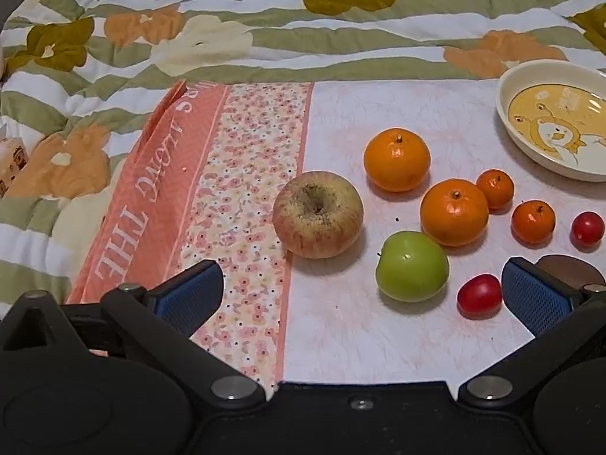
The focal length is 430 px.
Viewing this photo the right way up, on which side of the green apple seen at (x=413, y=268) does the large yellow-red apple seen at (x=319, y=208) appear: right or left? Left.
To carry something from the large yellow-red apple seen at (x=319, y=208) over to the green apple seen at (x=413, y=268), which direction in the camera image does the arm travel, right or left? Right.
Were the photo reflected across its vertical midline, where would the cream bowl seen at (x=551, y=74) end up, right or left? Left.
